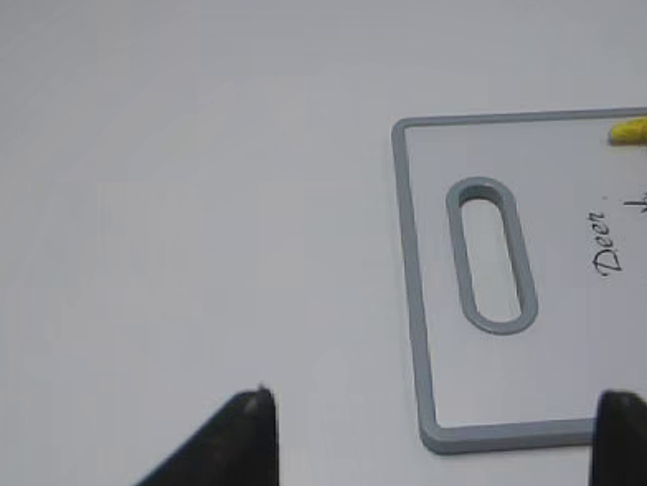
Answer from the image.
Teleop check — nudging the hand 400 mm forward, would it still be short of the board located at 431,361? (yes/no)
no
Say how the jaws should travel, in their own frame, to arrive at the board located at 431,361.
right by 3 mm, down by 123 mm, forward by 250 mm
